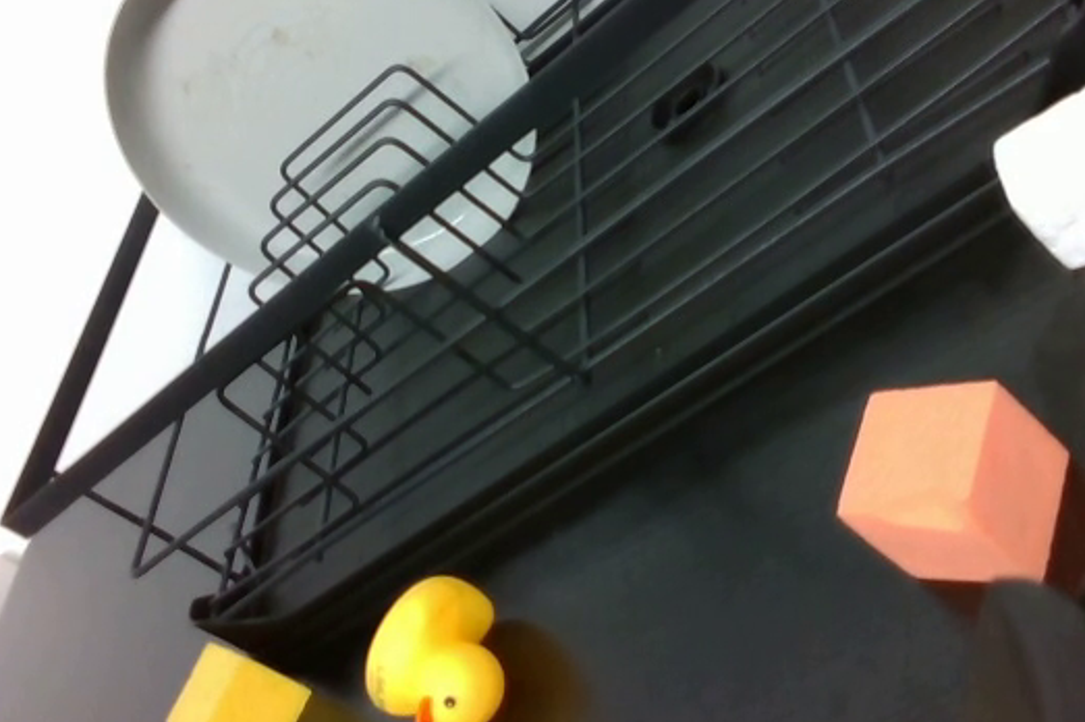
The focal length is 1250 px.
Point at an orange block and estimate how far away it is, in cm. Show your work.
Pixel: (951, 482)
Edges: (851, 455), (1061, 504)
Size in pixels = sqrt((1061 - 851)^2 + (504 - 455)^2) = 216 px
True size: about 5.4 cm
Distance = focal length * true size / size in pixels = 1250 * 5.4 / 216 = 31.2 cm
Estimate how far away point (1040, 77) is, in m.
0.419
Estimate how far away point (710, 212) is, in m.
0.506
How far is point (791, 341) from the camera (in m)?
0.434
